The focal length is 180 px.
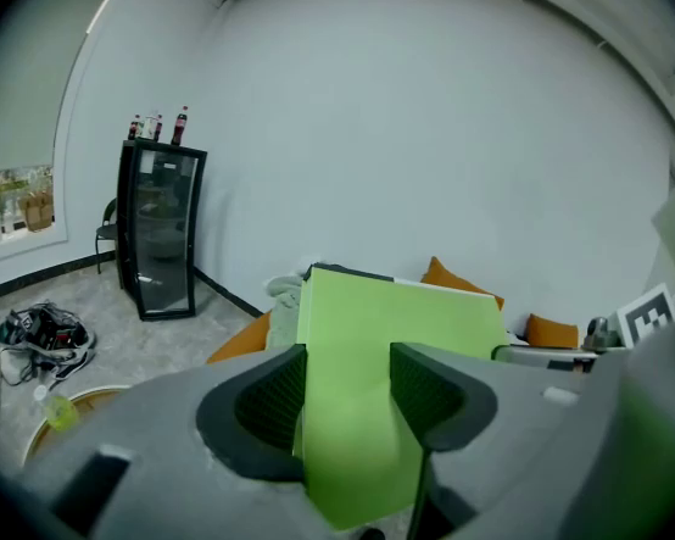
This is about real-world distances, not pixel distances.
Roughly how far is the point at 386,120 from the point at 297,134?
463mm

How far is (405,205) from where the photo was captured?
747mm

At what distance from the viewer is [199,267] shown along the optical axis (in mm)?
1410

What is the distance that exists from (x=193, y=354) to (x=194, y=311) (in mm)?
322

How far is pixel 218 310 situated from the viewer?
4.010ft

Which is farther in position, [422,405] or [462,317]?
[462,317]

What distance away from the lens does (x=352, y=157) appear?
762 mm

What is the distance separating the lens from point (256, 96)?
81.9 cm

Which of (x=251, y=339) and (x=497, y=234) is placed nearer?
(x=251, y=339)

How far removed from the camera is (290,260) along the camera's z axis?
103.0 centimetres

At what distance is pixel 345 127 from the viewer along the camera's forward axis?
0.728 meters

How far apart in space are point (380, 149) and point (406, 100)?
0.893ft

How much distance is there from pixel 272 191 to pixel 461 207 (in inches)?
38.04

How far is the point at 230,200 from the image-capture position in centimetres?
108.4

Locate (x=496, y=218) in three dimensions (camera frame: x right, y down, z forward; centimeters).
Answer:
(69.3, -21.4, 62.1)

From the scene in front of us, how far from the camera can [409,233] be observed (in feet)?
2.537

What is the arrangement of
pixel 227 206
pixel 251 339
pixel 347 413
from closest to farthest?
pixel 347 413 → pixel 251 339 → pixel 227 206

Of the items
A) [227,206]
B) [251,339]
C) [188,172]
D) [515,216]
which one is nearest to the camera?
[251,339]

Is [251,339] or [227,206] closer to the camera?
[251,339]

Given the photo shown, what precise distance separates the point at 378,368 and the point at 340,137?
3.106 feet

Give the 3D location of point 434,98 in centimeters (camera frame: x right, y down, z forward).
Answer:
(42.6, -76.3, 55.4)

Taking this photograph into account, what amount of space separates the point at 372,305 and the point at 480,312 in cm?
13.3

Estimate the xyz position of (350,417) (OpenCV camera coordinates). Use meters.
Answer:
(0.007, 0.096, 0.102)
